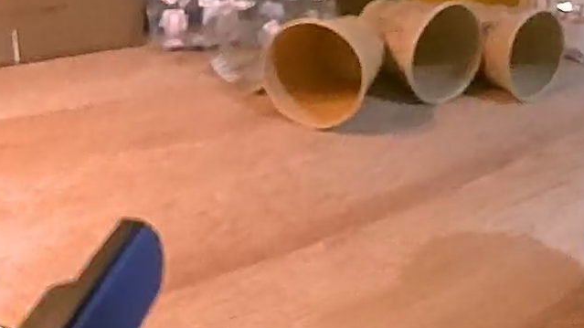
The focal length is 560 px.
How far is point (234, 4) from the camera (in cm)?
38.7
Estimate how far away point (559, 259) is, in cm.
26.4
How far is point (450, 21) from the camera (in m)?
0.419
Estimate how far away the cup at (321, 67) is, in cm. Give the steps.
Real span ≈ 7.2 cm
Endpoints: (271, 40), (366, 91)
Apparent span = sqrt((366 - 271)^2 + (91 - 40)^2) = 108 px
Depth = focal length * real span / apparent span = 560 * 7.2 / 108 = 37.3 cm
